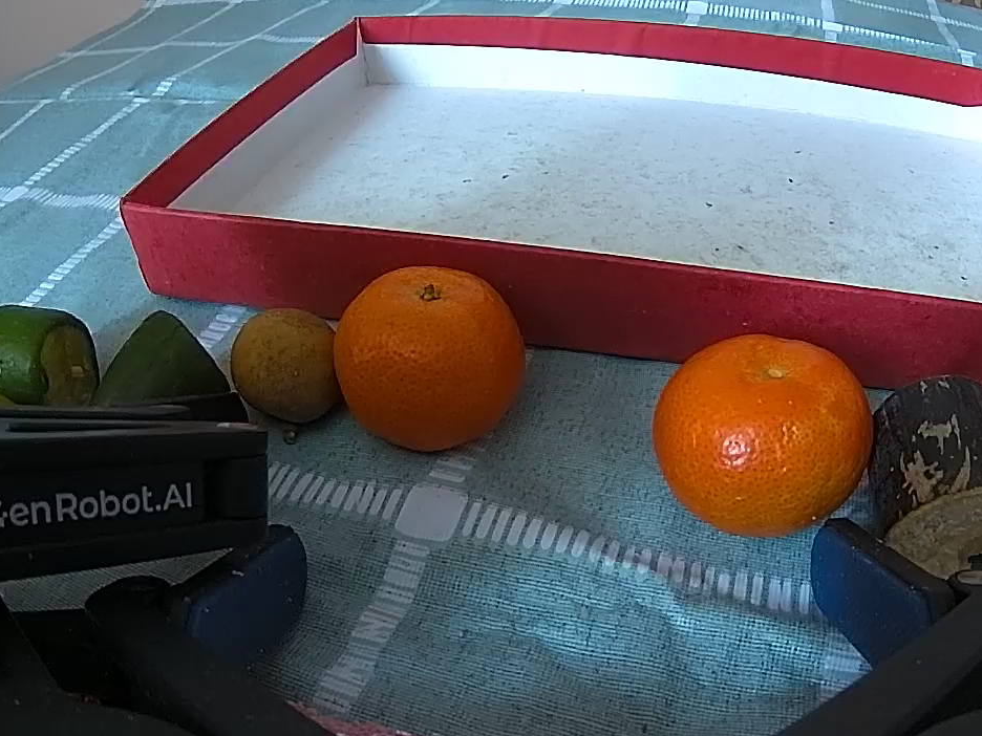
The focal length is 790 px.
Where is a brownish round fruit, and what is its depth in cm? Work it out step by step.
Position in the image: (285, 364)
Endpoints: (277, 309), (290, 426)
Apparent size = sqrt((290 - 277)^2 + (426 - 309)^2) = 118 px
Actual size: about 2.8 cm
Distance = focal length * actual size / apparent size = 790 * 2.8 / 118 = 18.7 cm
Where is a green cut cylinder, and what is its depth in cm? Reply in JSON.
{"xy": [28, 353], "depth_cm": 16.6}
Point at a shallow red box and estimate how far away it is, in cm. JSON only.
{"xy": [569, 294], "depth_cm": 18.9}
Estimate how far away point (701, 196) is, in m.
0.27
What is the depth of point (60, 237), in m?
0.27
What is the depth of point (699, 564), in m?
0.16
